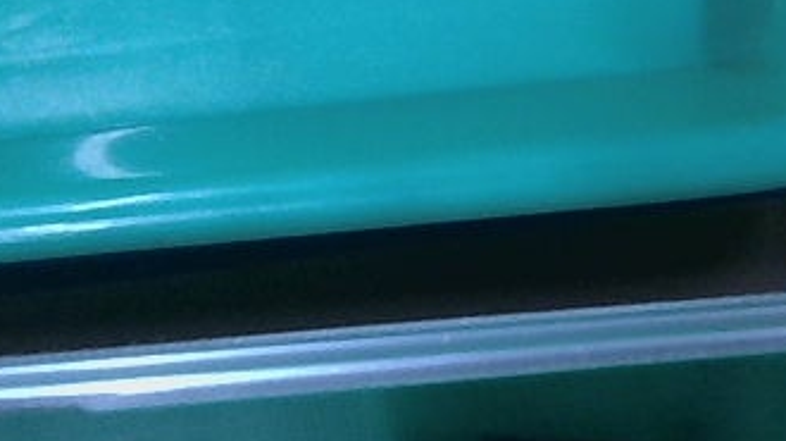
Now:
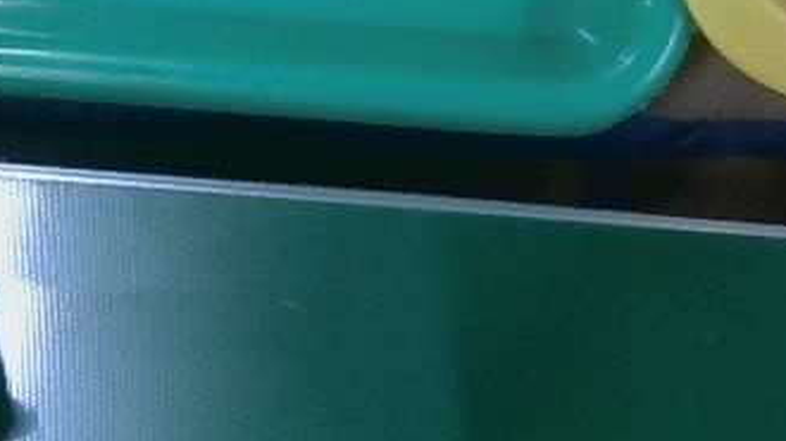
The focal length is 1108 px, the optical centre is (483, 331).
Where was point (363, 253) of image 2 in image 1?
[593, 412]
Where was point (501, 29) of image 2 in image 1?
[679, 59]
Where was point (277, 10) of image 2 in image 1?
[410, 85]
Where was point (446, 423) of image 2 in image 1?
out of view
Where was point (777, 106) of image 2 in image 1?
out of view
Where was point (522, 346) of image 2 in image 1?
out of view
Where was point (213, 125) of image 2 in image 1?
[357, 230]
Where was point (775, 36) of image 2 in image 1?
out of view
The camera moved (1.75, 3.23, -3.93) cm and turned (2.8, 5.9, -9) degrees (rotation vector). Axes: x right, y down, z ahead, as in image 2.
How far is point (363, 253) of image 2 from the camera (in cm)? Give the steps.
In image 1: (593, 412)
Lens distortion: small
With the camera's turn undone = (593, 412) rotated by (-2.8, -5.9, 9) degrees = (461, 473)
Shift in y = 473 - 253 = 220 px
Pixels from centre = 473 - 331 = 142 px
Depth = (focal length · move down - pixels from centre · move ahead) / shift = (1108 · 3.23 - 142 · (-3.93)) / 220 = (3578.84 - (-558.06)) / 220 = 4136.9 / 220 = 18.8 cm
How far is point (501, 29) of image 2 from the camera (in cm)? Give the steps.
In image 1: (679, 59)
Lens distortion: small
With the camera's turn undone = (679, 59) rotated by (-2.8, -5.9, 9) degrees = (597, 143)
Shift in y = 143 - 29 = 114 px
Pixels from centre = 143 - 331 = -188 px
Depth = (focal length · move down - pixels from centre · move ahead) / shift = (1108 · 3.23 - (-188) · (-3.93)) / 114 = (3578.84 - 738.84) / 114 = 2840 / 114 = 24.9 cm
